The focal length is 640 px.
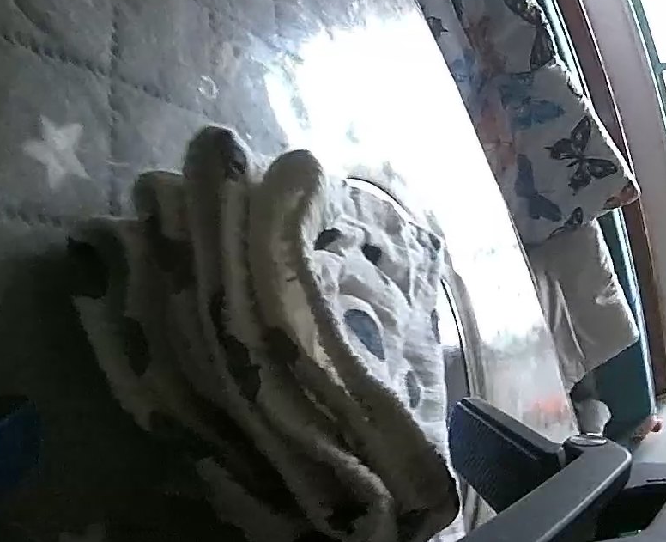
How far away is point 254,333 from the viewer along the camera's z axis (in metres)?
0.157

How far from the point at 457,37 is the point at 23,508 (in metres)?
1.723

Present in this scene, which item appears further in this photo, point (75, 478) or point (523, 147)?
point (523, 147)

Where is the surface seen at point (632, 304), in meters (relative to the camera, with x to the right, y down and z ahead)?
(1.156, 0.135, 2.267)

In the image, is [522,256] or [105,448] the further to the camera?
[522,256]

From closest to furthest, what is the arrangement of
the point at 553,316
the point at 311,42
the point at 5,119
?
the point at 5,119
the point at 311,42
the point at 553,316

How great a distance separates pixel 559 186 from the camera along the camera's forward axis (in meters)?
1.934

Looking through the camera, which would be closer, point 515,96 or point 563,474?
point 563,474

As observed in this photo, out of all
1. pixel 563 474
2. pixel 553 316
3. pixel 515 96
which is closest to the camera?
pixel 563 474

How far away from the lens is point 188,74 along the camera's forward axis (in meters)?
0.234

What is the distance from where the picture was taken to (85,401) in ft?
0.541

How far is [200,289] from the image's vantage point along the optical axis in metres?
0.160

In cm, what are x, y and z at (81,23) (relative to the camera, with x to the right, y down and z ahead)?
(-8.1, -8.2, 18.8)

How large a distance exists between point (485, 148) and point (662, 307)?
5.697 feet

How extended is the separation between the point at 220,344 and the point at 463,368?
0.323m

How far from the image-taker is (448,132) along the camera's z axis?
53.4cm

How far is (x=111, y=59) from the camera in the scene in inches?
7.79

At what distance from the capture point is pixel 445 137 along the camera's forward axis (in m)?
0.518

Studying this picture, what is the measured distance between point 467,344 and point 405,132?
160 millimetres

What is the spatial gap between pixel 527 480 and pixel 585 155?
77.42 inches

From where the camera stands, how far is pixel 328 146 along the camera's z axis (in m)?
0.326

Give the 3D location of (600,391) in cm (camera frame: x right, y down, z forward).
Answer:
(108.2, 48.1, 238.0)

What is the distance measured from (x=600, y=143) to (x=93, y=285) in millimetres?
1956
